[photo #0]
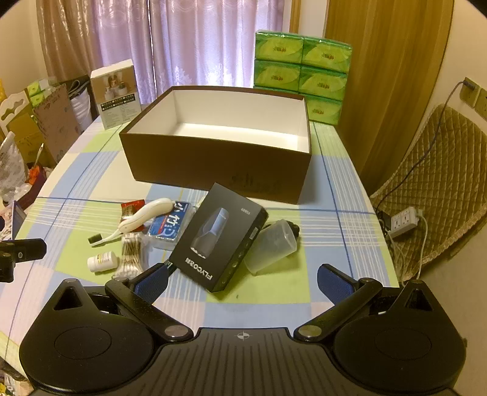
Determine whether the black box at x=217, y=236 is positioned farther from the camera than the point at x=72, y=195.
No.
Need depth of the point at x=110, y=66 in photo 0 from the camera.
Roughly 50.1 centimeters.
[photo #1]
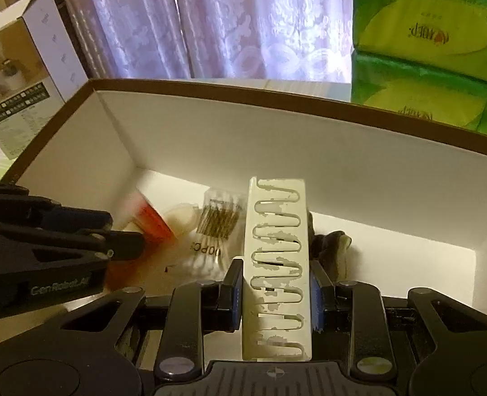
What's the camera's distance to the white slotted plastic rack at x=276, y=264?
Roughly 12.7 centimeters.
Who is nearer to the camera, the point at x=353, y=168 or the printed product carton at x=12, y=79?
The point at x=353, y=168.
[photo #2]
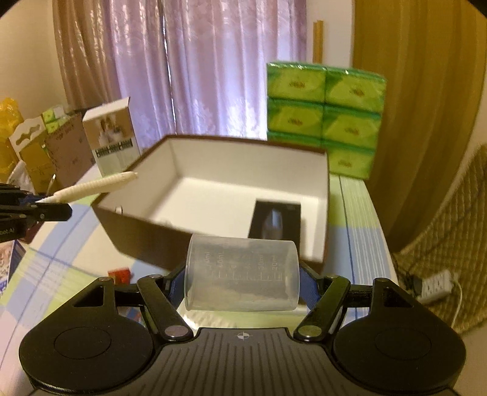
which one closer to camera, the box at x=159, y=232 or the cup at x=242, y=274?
The cup.
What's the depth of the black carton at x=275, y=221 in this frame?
Roughly 35.9 centimeters.
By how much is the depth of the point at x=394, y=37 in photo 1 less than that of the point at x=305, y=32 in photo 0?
44.8 centimeters.
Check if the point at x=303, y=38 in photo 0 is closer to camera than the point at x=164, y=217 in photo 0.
No.
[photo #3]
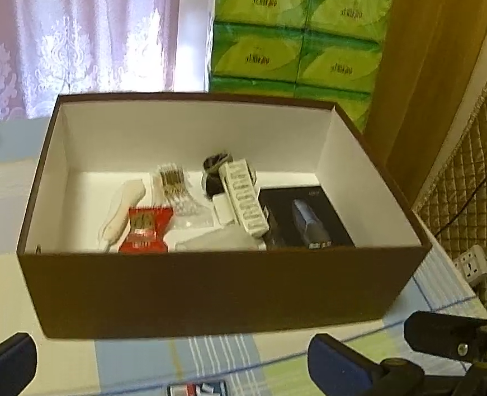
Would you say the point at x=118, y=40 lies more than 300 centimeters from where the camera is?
No.
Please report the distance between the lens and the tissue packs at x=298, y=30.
Roughly 56.8 centimeters.
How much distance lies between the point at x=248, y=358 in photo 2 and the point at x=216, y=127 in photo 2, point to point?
Roughly 155.9 centimeters.
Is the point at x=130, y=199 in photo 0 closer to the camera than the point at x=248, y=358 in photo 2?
No.
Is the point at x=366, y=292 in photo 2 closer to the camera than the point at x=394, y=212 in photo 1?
Yes.
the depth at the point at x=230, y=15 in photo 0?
Roughly 100.7 centimeters.
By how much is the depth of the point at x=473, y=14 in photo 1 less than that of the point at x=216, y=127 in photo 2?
128.8 centimeters.
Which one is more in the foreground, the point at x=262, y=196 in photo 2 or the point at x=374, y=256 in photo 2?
The point at x=374, y=256 in photo 2.
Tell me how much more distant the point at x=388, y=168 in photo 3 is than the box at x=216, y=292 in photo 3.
Roughly 68.6 centimeters.
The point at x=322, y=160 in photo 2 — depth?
Roughly 39.6 centimeters.
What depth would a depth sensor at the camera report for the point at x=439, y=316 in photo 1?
Roughly 6.9 centimeters.
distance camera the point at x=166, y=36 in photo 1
Roughly 125.0 centimeters.
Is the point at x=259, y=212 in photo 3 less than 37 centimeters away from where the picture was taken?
No.
